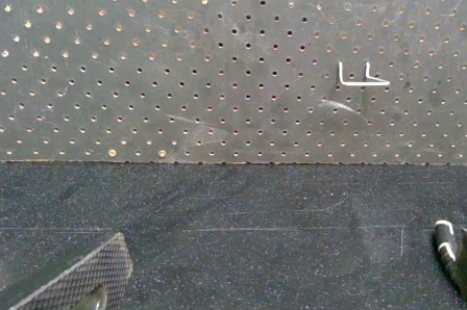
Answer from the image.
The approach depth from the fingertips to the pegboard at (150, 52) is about 9 in.
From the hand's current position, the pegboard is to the left.
